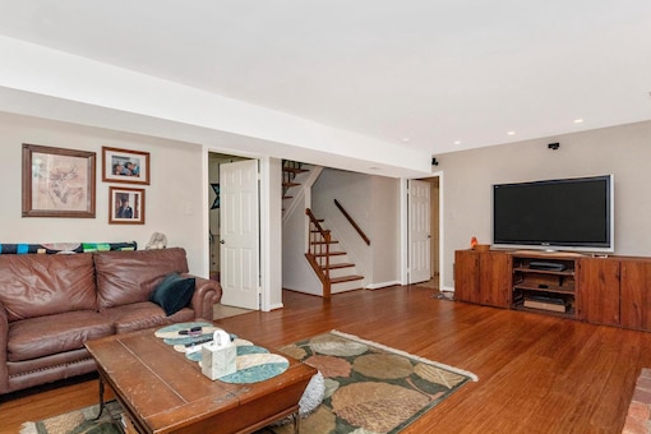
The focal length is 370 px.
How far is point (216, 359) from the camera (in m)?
1.691
